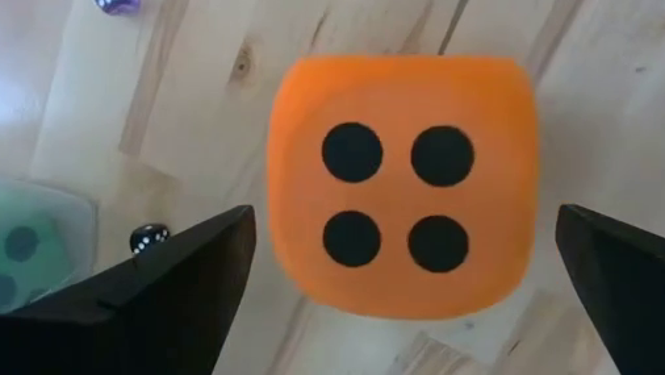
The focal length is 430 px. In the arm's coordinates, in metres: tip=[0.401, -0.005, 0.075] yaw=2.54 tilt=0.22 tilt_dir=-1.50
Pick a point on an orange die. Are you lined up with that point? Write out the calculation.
Orange die: pixel (402, 144)
Spot straight below the gripper: (411, 207)
Offset right in the picture: about -0.002 m
Offset up in the picture: about 0.018 m
Picture right, in the arm's axes = (cos(yaw), sin(yaw)) = (cos(2.54), sin(2.54)) = (-0.824, 0.566)
Picture up, in the arm's axes = (-sin(yaw), cos(yaw)) = (-0.566, -0.824)
Move = offset right * picture right + offset up * picture up = -0.002 * (-0.824, 0.566) + 0.018 * (-0.566, -0.824) = (-0.009, -0.016) m
Target = tip + move = (0.401, -0.005) + (-0.009, -0.016) = (0.392, -0.021) m
Length of the move = sqrt((-0.009)^2 + (-0.016)^2) = 0.018 m
Lined up (within 0.02 m)? 0.018 < 0.02, so yes
